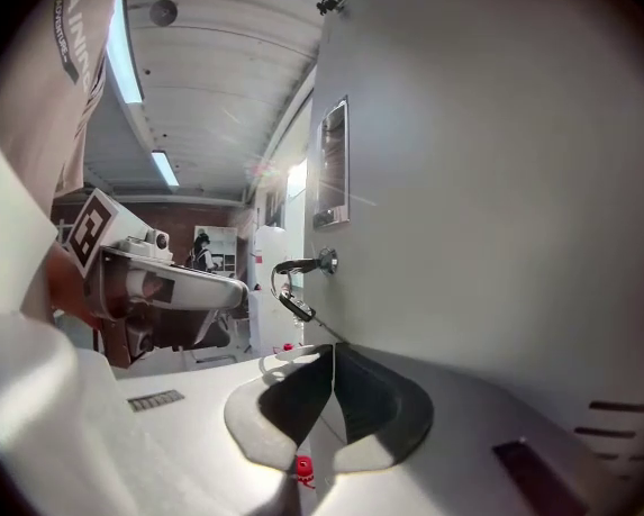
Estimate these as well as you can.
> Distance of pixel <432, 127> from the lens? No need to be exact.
6 cm
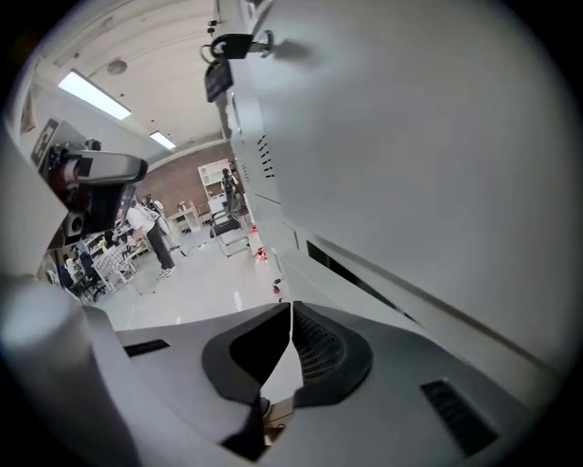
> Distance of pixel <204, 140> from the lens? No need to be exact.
324 cm
